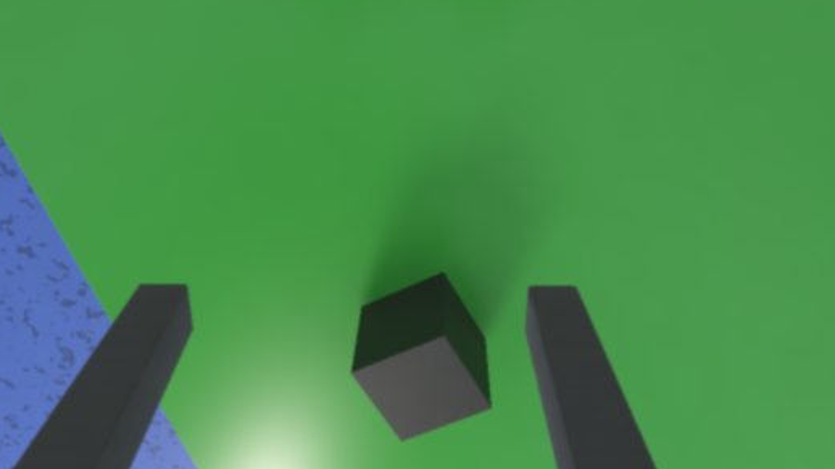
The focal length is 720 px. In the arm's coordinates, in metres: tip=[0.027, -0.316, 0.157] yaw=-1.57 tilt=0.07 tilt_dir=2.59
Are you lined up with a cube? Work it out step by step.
Cube: at (421, 358)
Going straight down, the gripper lands at: (392, 98)
Offset right in the image ≈ 0.012 m
Offset up in the image ≈ -0.080 m
Image right, in the arm's axes = (cos(yaw), sin(yaw)) = (cos(-1.57), sin(-1.57)) = (0.001, -1.000)
Image up, in the arm's axes = (-sin(yaw), cos(yaw)) = (1.000, 0.001)
Move = offset right × image right + offset up × image up = 0.012 × (0.001, -1.000) + (-0.080) × (1.000, 0.001) = (-0.080, -0.012) m
Goal = tip + move = (0.027, -0.316) + (-0.080, -0.012) = (-0.053, -0.328) m
Length of the move = √((-0.080)² + (-0.012)²) = 0.081 m
Lined up (within 0.02 m)? 0.081 ≥ 0.02, so no
